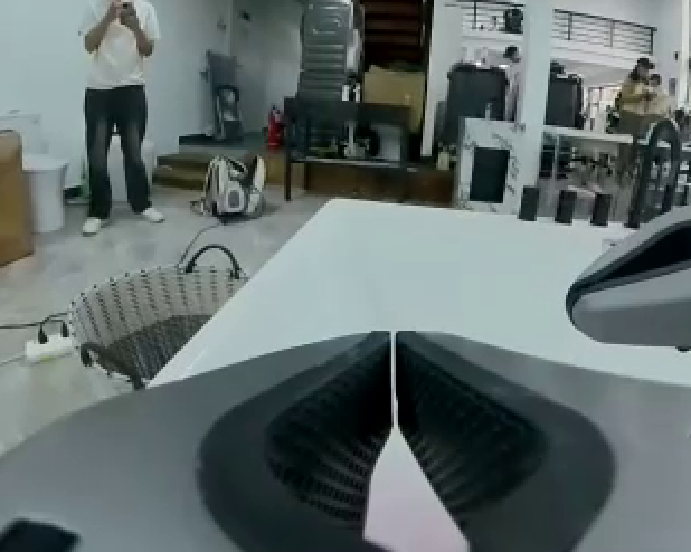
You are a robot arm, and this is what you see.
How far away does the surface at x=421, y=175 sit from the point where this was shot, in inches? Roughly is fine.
113 in.
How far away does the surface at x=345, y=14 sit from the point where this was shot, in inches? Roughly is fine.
101 in.
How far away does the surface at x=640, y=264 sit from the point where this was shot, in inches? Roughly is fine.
5 in.
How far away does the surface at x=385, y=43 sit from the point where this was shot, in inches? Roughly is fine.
150 in.
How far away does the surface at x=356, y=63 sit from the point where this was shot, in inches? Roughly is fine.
117 in.
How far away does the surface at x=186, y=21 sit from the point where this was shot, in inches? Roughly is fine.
114 in.
